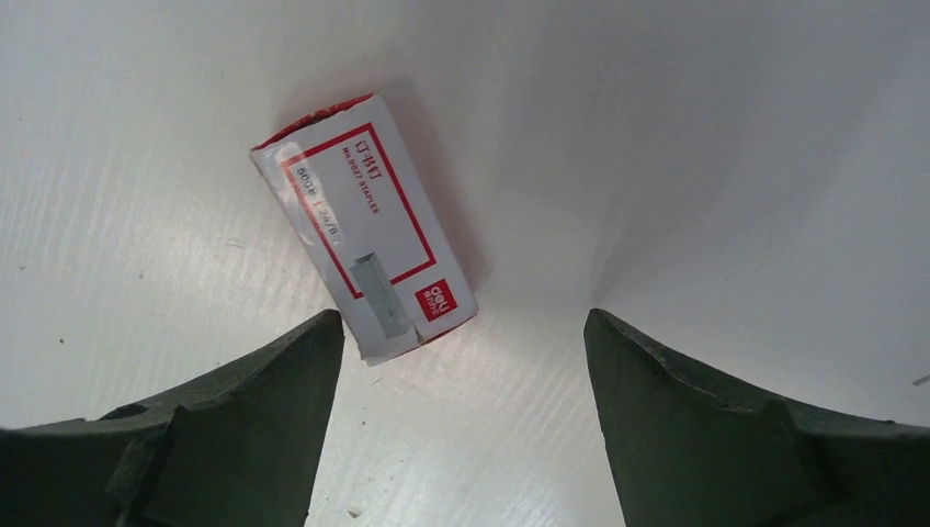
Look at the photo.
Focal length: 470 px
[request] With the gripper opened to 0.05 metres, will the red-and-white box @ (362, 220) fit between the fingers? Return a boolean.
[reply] true
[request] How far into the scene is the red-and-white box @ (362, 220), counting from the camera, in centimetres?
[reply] roughly 12.9 centimetres
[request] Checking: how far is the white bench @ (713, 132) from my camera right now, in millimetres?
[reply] roughly 137 millimetres
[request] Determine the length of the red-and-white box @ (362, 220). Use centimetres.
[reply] roughly 7.0 centimetres
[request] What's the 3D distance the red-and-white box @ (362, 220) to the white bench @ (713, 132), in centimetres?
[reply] roughly 10.4 centimetres
